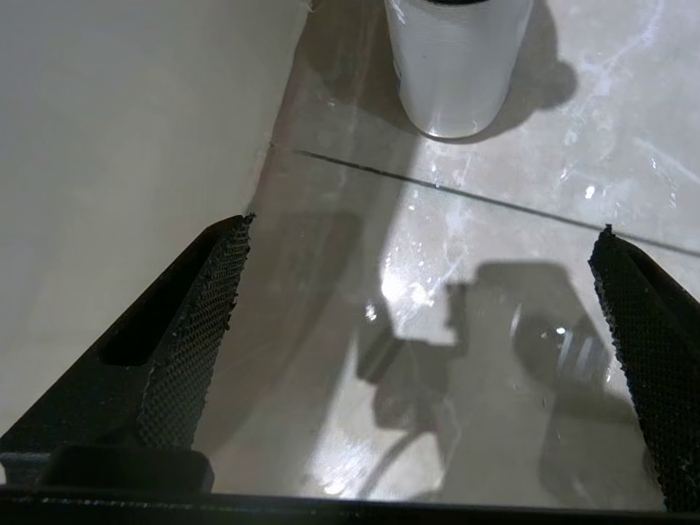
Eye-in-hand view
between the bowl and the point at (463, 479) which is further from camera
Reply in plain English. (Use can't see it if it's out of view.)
can't see it
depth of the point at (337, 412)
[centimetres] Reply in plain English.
Maybe 26.3 centimetres.
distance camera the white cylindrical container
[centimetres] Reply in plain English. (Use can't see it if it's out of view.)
It's about 18.2 centimetres away.
